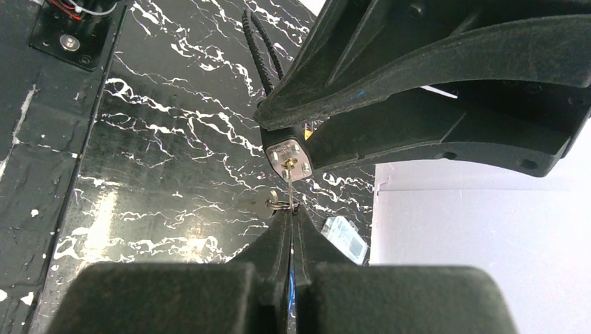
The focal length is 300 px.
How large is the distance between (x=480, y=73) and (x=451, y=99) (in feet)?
0.151

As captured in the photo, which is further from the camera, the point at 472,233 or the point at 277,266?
the point at 472,233

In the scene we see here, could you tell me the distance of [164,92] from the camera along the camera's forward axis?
1.523ft

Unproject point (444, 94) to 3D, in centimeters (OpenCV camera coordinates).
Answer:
(7.3, -3.7, 14.8)

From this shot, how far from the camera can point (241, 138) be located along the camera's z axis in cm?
56.1

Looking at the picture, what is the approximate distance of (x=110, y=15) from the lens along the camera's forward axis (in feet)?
1.366

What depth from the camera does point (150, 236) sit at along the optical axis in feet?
1.415

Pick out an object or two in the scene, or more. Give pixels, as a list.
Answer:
- silver key (289, 186)

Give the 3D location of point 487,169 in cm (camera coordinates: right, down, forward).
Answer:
(45.2, -0.2, 70.8)

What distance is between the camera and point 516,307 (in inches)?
23.97

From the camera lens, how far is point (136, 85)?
435 millimetres

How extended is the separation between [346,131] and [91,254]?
38.2 centimetres

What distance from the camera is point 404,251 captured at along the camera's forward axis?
0.796 meters

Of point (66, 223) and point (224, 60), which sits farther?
point (224, 60)

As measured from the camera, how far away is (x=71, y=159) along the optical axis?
0.374 meters

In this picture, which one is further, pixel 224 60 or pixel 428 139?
pixel 224 60

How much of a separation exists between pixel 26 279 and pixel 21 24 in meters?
0.294

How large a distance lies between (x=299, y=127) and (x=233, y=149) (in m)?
0.419
